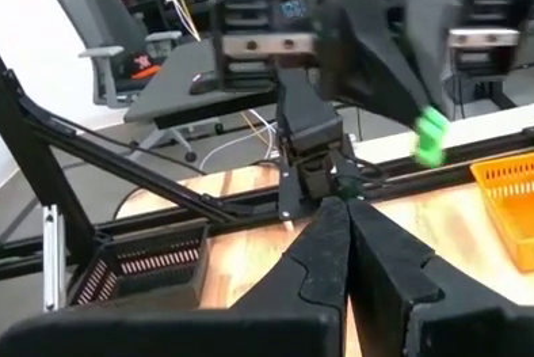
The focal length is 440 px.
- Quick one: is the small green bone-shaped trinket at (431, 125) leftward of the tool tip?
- No.
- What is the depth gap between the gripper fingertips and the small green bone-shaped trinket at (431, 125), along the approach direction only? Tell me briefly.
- About 7.4 cm along the axis.
